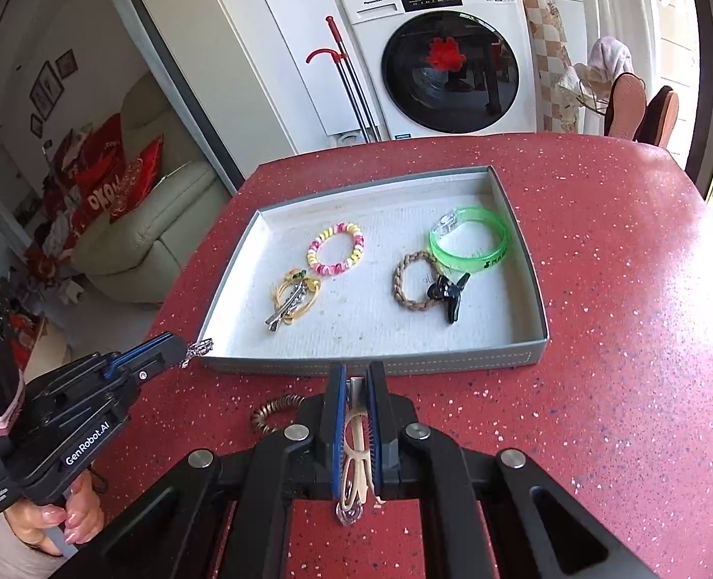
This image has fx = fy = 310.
1. Does the photo show a shallow cardboard tray? True or false?
True.
